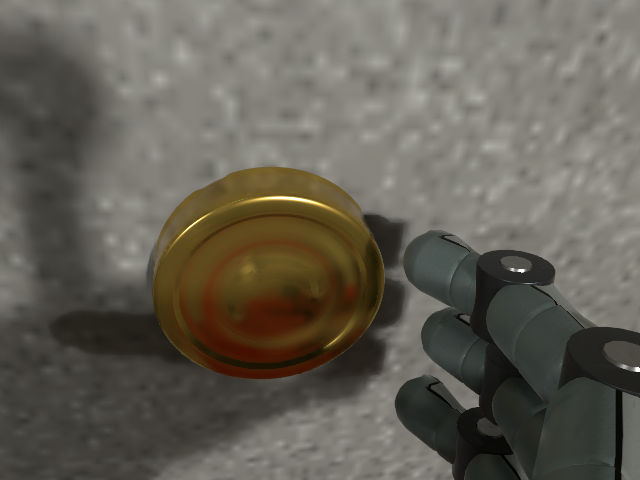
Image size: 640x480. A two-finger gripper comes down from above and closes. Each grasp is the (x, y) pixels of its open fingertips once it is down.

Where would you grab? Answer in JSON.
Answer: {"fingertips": [[114, 297], [414, 249]]}

